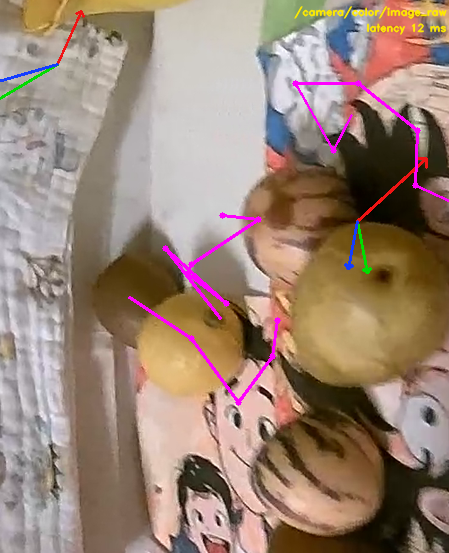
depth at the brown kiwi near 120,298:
400 mm
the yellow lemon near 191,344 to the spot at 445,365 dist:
139 mm
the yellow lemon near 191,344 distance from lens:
317 mm
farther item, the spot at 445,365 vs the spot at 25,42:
The spot at 25,42
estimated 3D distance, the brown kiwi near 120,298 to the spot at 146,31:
189 mm
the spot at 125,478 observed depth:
448 mm
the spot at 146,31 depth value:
430 mm
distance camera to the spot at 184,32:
391 mm
